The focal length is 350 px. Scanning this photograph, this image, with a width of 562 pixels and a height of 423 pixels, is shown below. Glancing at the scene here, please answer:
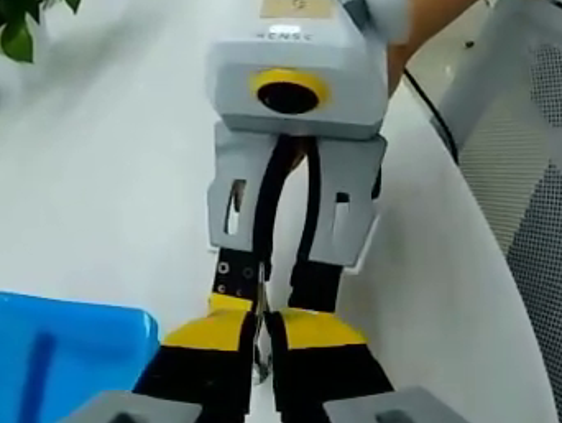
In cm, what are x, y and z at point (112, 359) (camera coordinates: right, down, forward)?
(-10.1, 9.7, 18.5)

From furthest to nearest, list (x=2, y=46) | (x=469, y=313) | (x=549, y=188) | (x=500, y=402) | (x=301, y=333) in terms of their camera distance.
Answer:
(x=2, y=46) > (x=549, y=188) > (x=469, y=313) > (x=500, y=402) > (x=301, y=333)

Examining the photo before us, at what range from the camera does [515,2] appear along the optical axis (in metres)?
0.218

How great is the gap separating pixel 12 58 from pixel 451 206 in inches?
22.90

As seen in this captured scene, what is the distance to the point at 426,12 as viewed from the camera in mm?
177

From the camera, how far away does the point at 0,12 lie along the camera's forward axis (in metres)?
0.311

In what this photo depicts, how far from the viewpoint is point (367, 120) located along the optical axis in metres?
0.137

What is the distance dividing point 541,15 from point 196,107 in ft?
1.193

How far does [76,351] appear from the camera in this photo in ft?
0.613

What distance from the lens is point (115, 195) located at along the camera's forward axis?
282 millimetres

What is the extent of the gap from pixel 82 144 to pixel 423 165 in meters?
0.348

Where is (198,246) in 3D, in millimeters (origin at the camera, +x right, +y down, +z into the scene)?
(-59, 26, 246)

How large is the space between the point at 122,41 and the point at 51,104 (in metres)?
0.212

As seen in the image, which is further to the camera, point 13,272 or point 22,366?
point 13,272

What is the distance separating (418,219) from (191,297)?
169 mm

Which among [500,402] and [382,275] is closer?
[500,402]

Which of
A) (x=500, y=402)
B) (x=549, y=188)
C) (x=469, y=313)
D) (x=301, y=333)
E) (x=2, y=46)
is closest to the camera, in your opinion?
(x=301, y=333)

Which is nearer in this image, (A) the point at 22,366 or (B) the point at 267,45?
(B) the point at 267,45

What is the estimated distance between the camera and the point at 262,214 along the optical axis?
16.6cm

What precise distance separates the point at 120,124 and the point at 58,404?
0.978 ft

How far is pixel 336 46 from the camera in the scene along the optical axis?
102 mm

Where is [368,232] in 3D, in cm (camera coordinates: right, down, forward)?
(3.9, 1.0, 15.3)

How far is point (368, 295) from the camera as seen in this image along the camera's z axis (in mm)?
212
